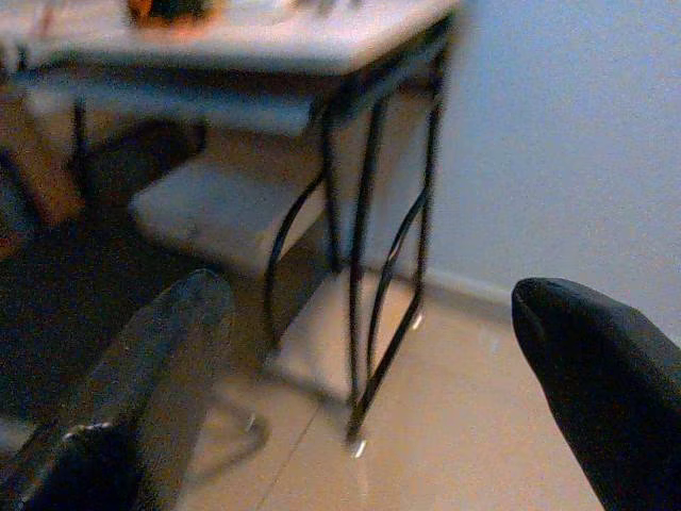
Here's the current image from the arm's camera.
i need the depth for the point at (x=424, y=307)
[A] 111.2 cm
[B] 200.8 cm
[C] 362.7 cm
A
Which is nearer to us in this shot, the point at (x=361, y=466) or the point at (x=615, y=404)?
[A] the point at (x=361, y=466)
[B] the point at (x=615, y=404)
B
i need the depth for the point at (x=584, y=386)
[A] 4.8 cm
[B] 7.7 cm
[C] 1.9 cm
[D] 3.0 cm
B
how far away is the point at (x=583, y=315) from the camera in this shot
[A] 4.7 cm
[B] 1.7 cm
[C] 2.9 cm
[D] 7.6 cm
D
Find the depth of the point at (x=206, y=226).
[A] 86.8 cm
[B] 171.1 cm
A
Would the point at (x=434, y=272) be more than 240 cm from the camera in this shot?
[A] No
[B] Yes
A
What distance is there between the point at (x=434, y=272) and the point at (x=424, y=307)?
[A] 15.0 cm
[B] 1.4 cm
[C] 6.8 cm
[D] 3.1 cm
A
